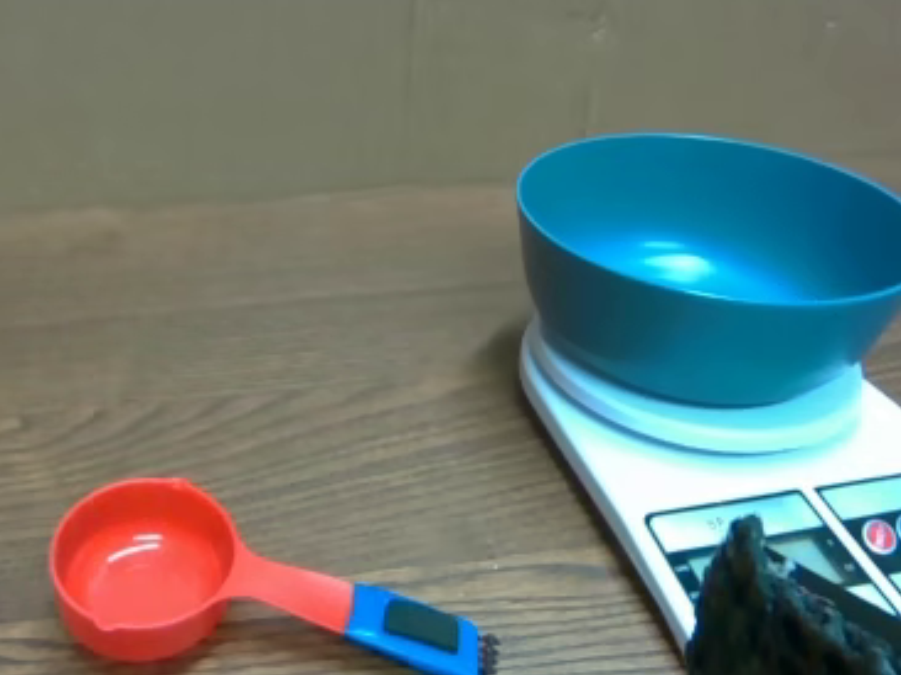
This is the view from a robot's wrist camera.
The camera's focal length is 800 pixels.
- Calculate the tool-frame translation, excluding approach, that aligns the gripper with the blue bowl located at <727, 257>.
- The in-plane displacement from the gripper axis to the blue bowl located at <727, 257> amounts to 20.6 cm right and 9.4 cm down.
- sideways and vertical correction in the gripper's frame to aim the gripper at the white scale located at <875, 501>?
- Aligning the claw with the white scale located at <875, 501> in the gripper's own frame takes 21.1 cm right and 13.6 cm down.
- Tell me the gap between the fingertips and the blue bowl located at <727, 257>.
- Right now, the blue bowl located at <727, 257> is 38.5 cm from the gripper tips.
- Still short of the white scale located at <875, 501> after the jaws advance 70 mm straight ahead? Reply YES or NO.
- YES
